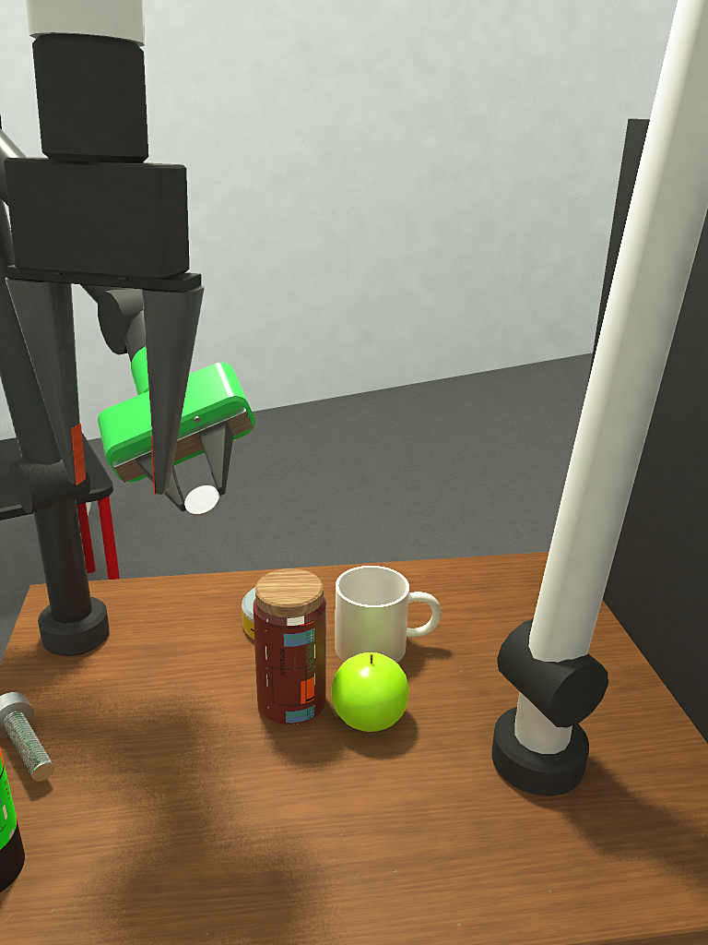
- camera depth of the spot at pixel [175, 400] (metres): 0.408
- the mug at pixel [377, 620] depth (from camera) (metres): 0.830
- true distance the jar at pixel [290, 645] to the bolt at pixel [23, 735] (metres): 0.253
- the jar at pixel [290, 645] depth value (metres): 0.734
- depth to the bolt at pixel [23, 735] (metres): 0.727
